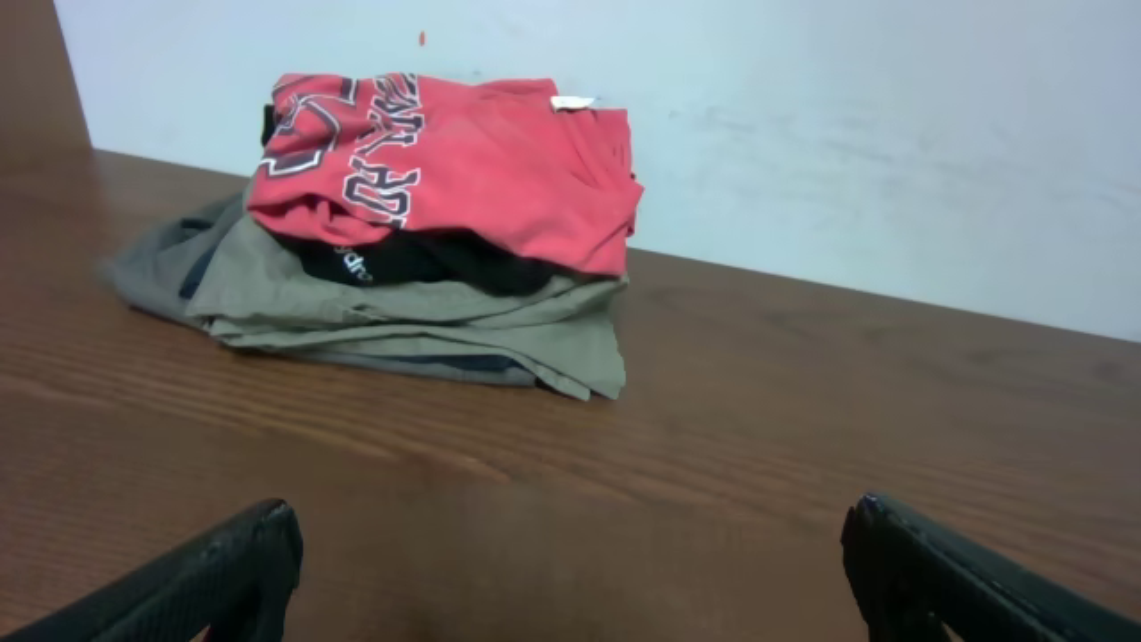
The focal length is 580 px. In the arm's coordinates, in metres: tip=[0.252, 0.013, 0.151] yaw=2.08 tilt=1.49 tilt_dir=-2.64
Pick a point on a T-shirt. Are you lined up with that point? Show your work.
T-shirt: at (410, 152)
Where the gripper would land if lowered vertically: below the image
Offset right in the image: about -0.100 m
Offset up in the image: about 0.302 m
Image right, in the arm's axes = (cos(yaw), sin(yaw)) = (cos(2.08), sin(2.08)) = (-0.487, 0.873)
Image up, in the arm's axes = (-sin(yaw), cos(yaw)) = (-0.873, -0.487)
Move = offset right * image right + offset up * image up = -0.100 * (-0.487, 0.873) + 0.302 * (-0.873, -0.487) = (-0.215, -0.234) m
New position = tip + move = (0.252, 0.013) + (-0.215, -0.234) = (0.037, -0.221) m
Length of the move = sqrt((-0.215)^2 + (-0.234)^2) = 0.318 m
Lined up (within 0.02 m)? 0.318 >= 0.02, so no
